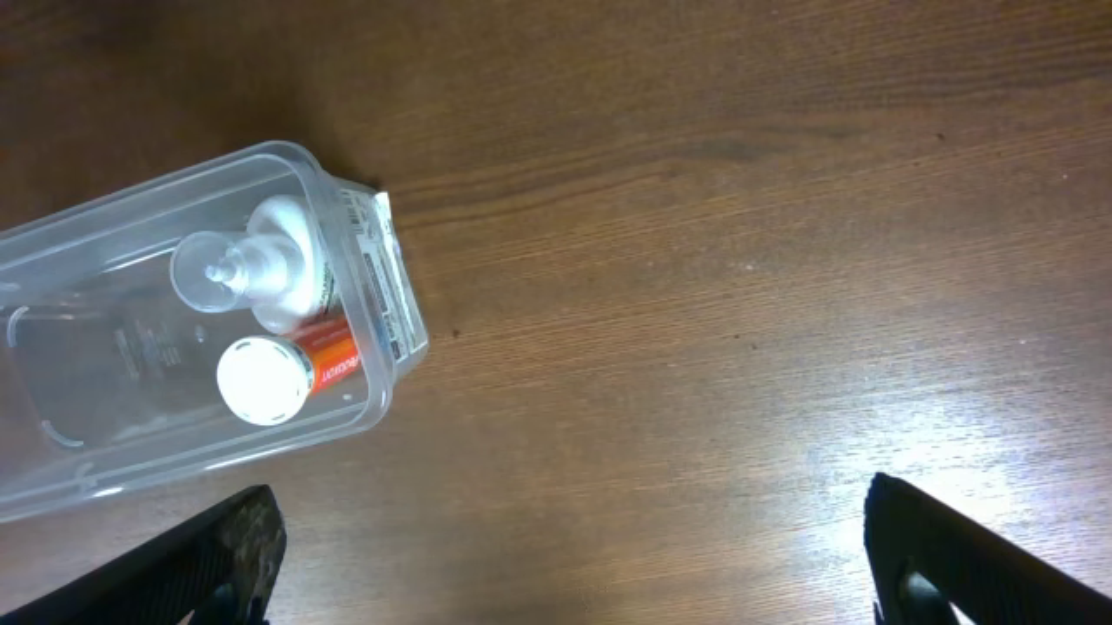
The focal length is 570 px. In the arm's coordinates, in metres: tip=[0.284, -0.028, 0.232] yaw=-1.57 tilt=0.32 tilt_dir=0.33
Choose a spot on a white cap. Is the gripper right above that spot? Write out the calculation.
White cap: pixel (264, 370)
Going straight down, the gripper lands at: (596, 318)
Error right in the image ≈ -0.118 m
Error up in the image ≈ -0.003 m
Image right, in the arm's axes = (cos(yaw), sin(yaw)) = (cos(-1.57), sin(-1.57)) = (0.001, -1.000)
Image up, in the arm's axes = (-sin(yaw), cos(yaw)) = (1.000, 0.001)
Move = error right × image right + error up × image up = -0.118 × (0.001, -1.000) + (-0.003) × (1.000, 0.001) = (-0.003, 0.118) m
Target = tip + move = (0.284, -0.028) + (-0.003, 0.118) = (0.281, 0.090) m
Length of the move = √((-0.003)² + 0.118²) = 0.118 m
Lined up (within 0.02 m)? 0.118 ≥ 0.02, so no
